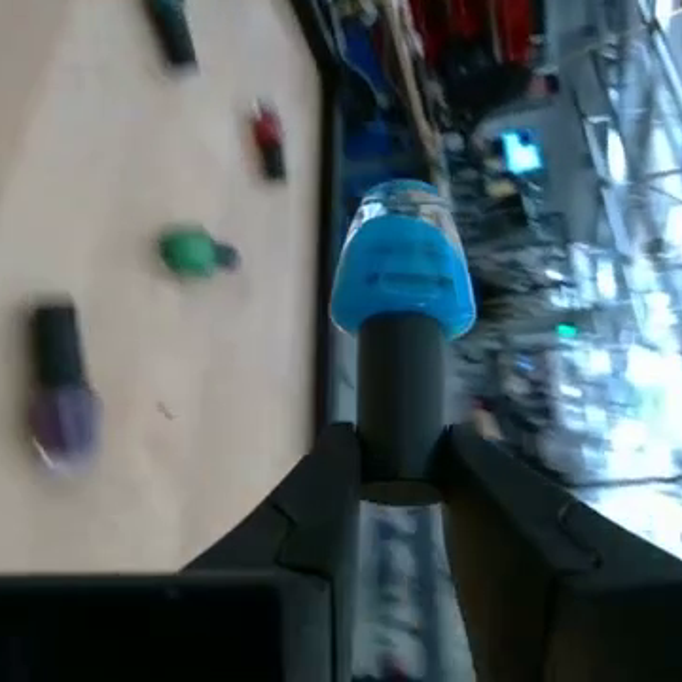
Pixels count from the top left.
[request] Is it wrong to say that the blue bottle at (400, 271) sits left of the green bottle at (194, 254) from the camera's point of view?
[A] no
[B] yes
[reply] B
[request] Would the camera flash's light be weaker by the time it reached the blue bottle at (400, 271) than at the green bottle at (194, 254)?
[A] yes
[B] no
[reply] B
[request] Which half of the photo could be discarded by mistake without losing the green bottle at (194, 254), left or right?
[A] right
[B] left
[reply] A
